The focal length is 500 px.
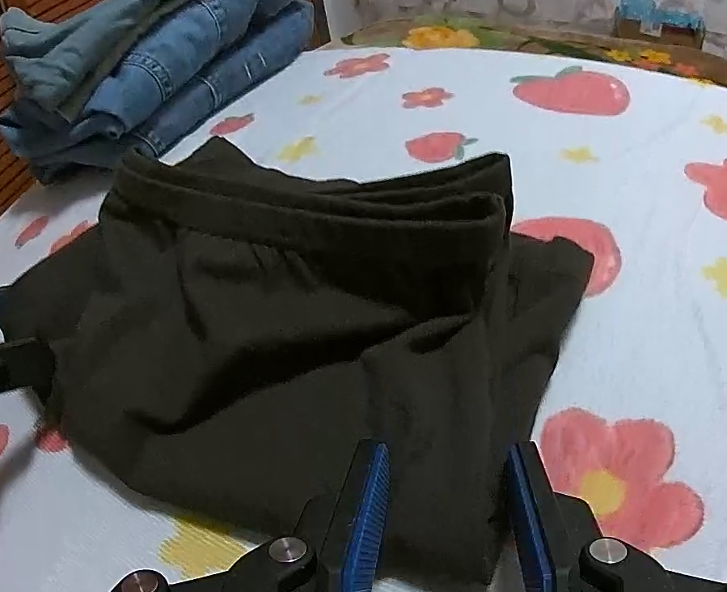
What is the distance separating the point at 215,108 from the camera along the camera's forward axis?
0.41 m

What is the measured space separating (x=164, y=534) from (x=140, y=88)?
31.4 centimetres

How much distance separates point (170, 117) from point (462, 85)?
9.06 inches

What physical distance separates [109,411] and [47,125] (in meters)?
0.30

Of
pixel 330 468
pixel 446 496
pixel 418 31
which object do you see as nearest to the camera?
pixel 446 496

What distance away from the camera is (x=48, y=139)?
342mm

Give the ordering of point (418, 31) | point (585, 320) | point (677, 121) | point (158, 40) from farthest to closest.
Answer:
point (418, 31)
point (158, 40)
point (677, 121)
point (585, 320)

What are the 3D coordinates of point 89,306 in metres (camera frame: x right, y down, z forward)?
(-0.119, 0.002, 0.197)

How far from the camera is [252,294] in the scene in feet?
0.58

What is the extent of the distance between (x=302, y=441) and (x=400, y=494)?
0.04 meters

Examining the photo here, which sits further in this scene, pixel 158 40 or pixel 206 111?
pixel 206 111

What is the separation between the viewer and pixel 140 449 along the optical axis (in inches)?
6.29

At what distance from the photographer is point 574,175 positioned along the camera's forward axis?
0.829 feet

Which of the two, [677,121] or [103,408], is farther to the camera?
[677,121]

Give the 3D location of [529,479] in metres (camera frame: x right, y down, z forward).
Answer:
(0.033, 0.037, 0.095)

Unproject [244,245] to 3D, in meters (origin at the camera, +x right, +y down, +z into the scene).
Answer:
(-0.045, -0.019, 0.186)

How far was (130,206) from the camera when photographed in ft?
0.69

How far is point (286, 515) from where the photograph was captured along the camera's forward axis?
0.14 m

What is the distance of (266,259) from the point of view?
181 millimetres

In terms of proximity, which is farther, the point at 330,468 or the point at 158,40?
the point at 158,40

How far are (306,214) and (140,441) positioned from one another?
98 mm

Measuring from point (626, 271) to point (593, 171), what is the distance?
0.267ft

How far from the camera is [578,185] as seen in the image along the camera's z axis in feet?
0.81
